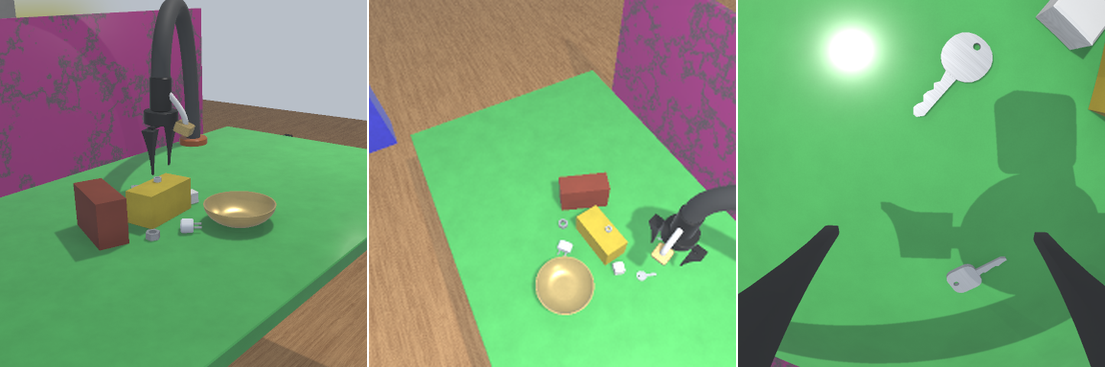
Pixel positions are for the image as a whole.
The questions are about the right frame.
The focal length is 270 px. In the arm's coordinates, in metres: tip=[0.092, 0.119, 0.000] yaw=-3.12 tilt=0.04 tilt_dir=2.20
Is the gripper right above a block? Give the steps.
Block: pixel (1077, 21)
Going straight down, the gripper lands at: (936, 192)
Gap right in the picture ≈ 0.062 m
Gap up in the picture ≈ 0.097 m
Picture right, in the arm's axes = (cos(yaw), sin(yaw)) = (cos(-3.12), sin(-3.12)) = (-1.000, -0.022)
Picture up, in the arm's axes = (-sin(yaw), cos(yaw)) = (0.022, -1.000)
Move = gap right × picture right + gap up × picture up = 0.062 × (-1.000, -0.022) + 0.097 × (0.022, -1.000) = (-0.060, -0.098) m
New position = tip + move = (0.092, 0.119) + (-0.060, -0.098) = (0.032, 0.021) m
Length of the move = √((-0.060)² + (-0.098)²) = 0.115 m
Lined up (within 0.02 m)? 0.115 ≥ 0.02, so no
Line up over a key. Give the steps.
Key: pixel (970, 275)
Going straight down, the gripper lands at: (936, 192)
Gap right in the picture ≈ 0.025 m
Gap up in the picture ≈ -0.060 m
Picture right, in the arm's axes = (cos(yaw), sin(yaw)) = (cos(-3.12), sin(-3.12)) = (-1.000, -0.022)
Picture up, in the arm's axes = (-sin(yaw), cos(yaw)) = (0.022, -1.000)
Move = gap right × picture right + gap up × picture up = 0.025 × (-1.000, -0.022) + (-0.060) × (0.022, -1.000) = (-0.026, 0.059) m
New position = tip + move = (0.092, 0.119) + (-0.026, 0.059) = (0.066, 0.178) m
Length of the move = √((-0.026)² + 0.059²) = 0.064 m
Lined up before the move (within 0.02 m)? 0.064 ≥ 0.02, so no
